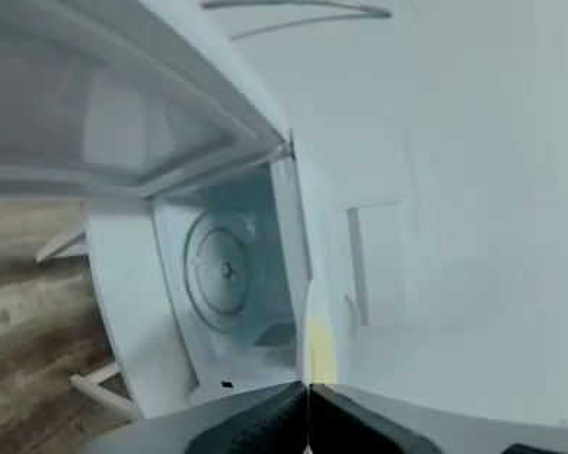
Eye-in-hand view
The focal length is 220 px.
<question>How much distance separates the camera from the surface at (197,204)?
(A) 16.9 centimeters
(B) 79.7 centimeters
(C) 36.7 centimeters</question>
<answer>(C)</answer>
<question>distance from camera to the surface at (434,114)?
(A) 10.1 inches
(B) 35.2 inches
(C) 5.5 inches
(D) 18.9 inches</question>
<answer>(D)</answer>
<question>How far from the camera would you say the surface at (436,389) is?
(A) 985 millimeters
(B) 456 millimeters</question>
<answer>(B)</answer>
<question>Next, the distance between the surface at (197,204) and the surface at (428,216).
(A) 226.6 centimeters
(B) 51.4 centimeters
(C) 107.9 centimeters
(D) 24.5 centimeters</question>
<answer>(B)</answer>
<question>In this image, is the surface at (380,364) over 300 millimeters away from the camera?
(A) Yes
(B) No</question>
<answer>(A)</answer>
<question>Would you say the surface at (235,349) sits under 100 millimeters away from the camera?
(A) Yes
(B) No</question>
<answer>(B)</answer>
